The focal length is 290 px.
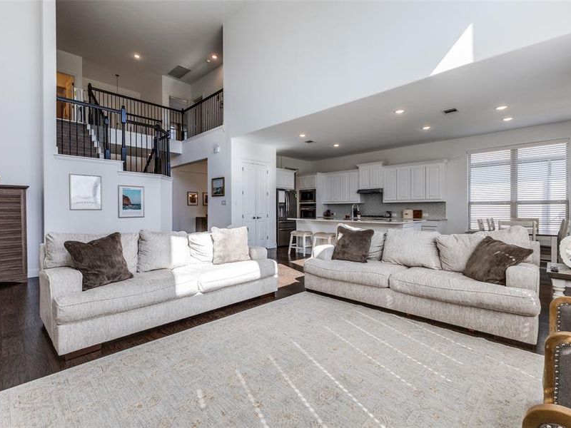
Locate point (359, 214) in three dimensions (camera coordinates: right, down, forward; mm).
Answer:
(2108, 11, 8571)

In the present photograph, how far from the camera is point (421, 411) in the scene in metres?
1.67

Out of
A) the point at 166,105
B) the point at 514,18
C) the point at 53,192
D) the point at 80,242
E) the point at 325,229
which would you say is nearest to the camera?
the point at 80,242

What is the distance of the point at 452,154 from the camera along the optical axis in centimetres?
739

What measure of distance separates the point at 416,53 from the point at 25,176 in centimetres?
660

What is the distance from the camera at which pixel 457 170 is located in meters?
7.31

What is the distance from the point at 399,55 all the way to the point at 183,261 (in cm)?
394

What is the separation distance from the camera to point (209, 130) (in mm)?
7840

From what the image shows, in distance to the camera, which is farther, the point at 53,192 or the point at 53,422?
the point at 53,192

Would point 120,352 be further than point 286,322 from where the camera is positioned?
No

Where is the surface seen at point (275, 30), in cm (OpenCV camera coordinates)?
(-22, -369, 589)

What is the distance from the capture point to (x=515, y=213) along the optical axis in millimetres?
6619

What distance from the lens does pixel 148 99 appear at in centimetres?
1042

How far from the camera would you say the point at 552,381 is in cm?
117

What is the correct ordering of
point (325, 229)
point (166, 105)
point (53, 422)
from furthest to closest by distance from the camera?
point (166, 105) → point (325, 229) → point (53, 422)

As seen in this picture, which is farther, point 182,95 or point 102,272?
point 182,95

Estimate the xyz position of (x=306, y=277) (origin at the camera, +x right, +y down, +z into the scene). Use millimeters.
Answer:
(270, 851, 3923)

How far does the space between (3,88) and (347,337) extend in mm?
6740

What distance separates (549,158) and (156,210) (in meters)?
8.08

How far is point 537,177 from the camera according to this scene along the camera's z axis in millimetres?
6324

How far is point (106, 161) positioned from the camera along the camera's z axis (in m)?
5.21

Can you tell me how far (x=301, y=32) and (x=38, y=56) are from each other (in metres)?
4.87

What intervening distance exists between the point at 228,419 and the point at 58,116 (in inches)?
371
